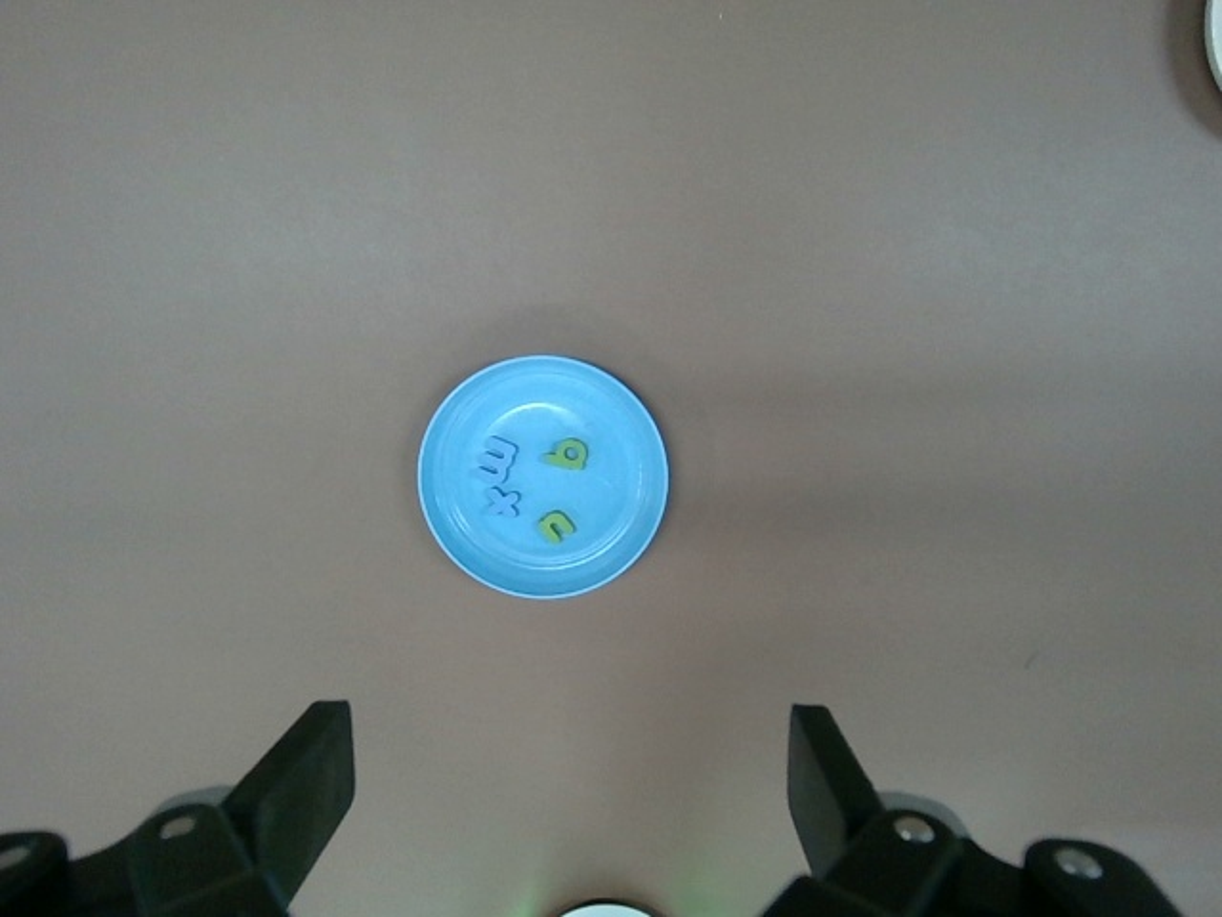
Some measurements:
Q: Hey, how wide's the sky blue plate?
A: 0.199 metres
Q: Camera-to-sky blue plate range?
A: 0.611 metres
